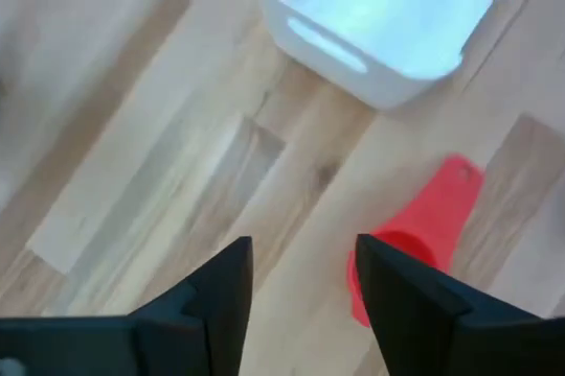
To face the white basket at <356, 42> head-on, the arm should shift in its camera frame up.
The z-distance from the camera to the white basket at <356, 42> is 0.19 m.
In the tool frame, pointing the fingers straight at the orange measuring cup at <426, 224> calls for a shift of 0.10 m to the right and 0.05 m down.
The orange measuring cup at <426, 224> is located 0.17 m from the end effector's fingertips.
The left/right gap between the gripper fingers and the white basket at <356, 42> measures 0.04 m to the right.
